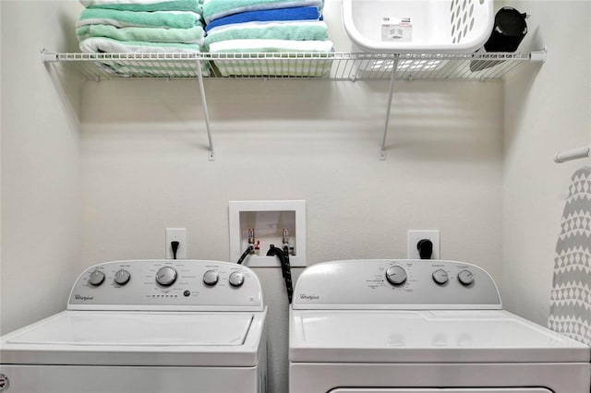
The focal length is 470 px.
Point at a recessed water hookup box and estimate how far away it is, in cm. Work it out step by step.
Pixel: (268, 231)
Endpoints: (230, 229), (305, 232)
Span in pixels = √((305 − 230)² + (232 − 229)²) = 75 px
Physical span ≈ 25.4 cm
Depth = focal length × physical span / span in pixels = 470 × 25.4 / 75 = 159.2 cm
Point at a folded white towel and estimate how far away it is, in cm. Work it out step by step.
Pixel: (271, 45)
Endpoints: (210, 46), (333, 45)
Span in pixels = √((333 − 210)² + (46 − 45)²) = 123 px
Physical span ≈ 36.4 cm
Depth = focal length × physical span / span in pixels = 470 × 36.4 / 123 = 139.1 cm
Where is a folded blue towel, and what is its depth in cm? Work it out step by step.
Pixel: (269, 16)
Endpoints: (205, 27), (319, 11)
Span in pixels = √((319 − 205)² + (27 − 11)²) = 115 px
Physical span ≈ 34.5 cm
Depth = focal length × physical span / span in pixels = 470 × 34.5 / 115 = 141.0 cm
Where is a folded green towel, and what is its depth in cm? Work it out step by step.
Pixel: (142, 34)
Endpoints: (76, 31), (202, 36)
Span in pixels = √((202 − 76)² + (36 − 31)²) = 126 px
Physical span ≈ 37.4 cm
Depth = focal length × physical span / span in pixels = 470 × 37.4 / 126 = 139.5 cm
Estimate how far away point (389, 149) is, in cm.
159.0
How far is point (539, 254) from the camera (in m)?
1.36
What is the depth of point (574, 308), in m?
1.16
